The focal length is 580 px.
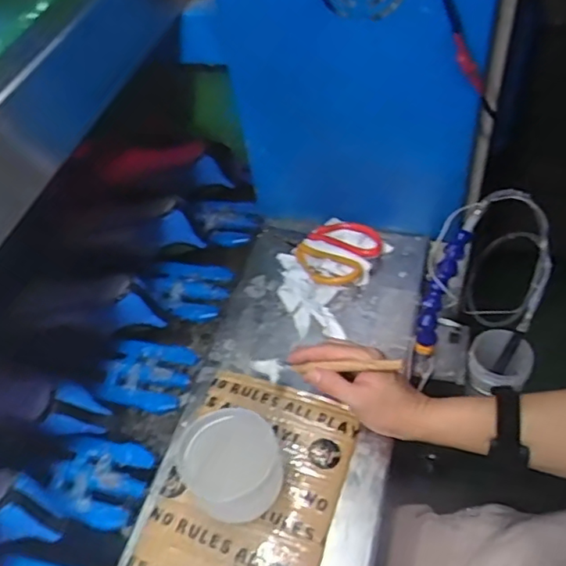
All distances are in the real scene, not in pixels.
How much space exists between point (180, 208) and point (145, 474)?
1.228 ft

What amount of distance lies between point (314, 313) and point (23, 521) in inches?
15.07

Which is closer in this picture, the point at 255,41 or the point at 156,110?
the point at 255,41

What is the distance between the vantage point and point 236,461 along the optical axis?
0.55 meters

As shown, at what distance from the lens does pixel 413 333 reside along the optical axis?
69.5 centimetres

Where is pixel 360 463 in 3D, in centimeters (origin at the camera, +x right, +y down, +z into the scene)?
(8.1, 18.7, 60.2)

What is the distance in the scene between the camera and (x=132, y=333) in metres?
0.80

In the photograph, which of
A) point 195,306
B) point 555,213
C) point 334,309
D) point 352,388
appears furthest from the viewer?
point 555,213

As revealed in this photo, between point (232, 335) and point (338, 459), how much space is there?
217mm

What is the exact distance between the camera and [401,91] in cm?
74.2

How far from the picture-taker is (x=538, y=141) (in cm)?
83.6

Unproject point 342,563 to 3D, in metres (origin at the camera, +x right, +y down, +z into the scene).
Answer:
(0.056, 0.265, 0.547)

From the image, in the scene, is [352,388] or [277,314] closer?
[352,388]

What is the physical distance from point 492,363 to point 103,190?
0.58m

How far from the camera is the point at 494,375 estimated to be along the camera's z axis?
711mm

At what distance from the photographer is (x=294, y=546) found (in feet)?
1.81

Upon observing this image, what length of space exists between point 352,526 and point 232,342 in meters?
0.27

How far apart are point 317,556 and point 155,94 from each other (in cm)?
61.3

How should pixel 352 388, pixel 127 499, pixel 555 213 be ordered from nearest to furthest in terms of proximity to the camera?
pixel 352 388 < pixel 127 499 < pixel 555 213

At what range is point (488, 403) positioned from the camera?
0.57 meters

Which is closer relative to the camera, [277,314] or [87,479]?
[87,479]

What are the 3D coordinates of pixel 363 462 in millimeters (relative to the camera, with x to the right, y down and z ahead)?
(83, 187, 603)

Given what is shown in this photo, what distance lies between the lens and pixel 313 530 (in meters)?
0.56
